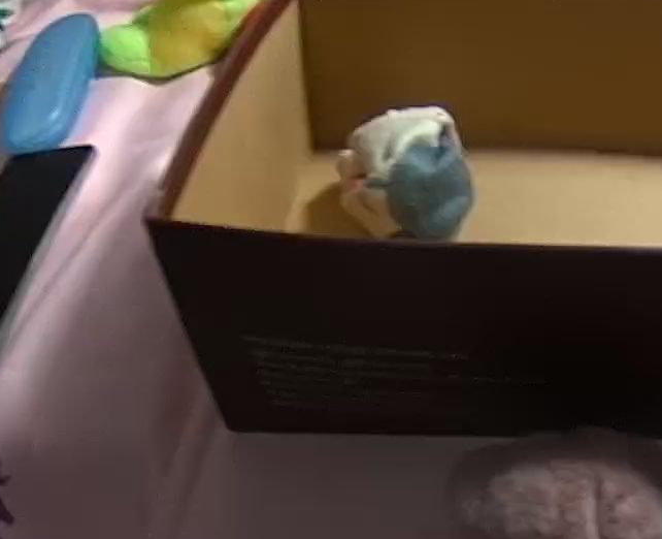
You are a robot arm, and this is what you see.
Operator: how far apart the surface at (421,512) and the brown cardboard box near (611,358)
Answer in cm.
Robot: 9.1 cm
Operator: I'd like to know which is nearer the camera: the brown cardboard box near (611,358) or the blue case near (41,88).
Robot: the brown cardboard box
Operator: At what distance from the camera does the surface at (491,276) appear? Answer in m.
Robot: 0.212 m
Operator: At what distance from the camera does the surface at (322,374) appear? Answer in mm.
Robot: 266 mm
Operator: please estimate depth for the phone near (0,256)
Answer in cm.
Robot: 43.5 cm
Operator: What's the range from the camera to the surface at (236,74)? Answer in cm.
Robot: 31.8 cm
